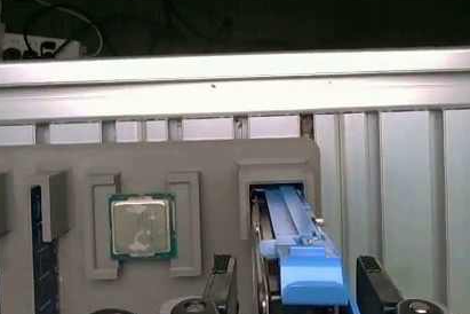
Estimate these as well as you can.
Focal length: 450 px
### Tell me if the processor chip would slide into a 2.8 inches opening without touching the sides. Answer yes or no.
yes

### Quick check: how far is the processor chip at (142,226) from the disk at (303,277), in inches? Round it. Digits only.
6

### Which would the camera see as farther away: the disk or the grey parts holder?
grey parts holder

